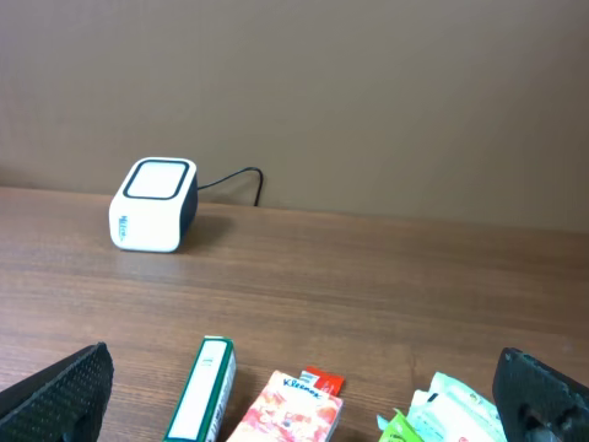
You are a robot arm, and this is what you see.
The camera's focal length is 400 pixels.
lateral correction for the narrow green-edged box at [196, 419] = left
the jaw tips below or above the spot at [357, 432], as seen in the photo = above
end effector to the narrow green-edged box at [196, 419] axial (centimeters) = 10.5
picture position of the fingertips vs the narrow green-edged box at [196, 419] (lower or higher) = higher
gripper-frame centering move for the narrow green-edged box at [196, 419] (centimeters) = left: 6.8 / down: 15.0
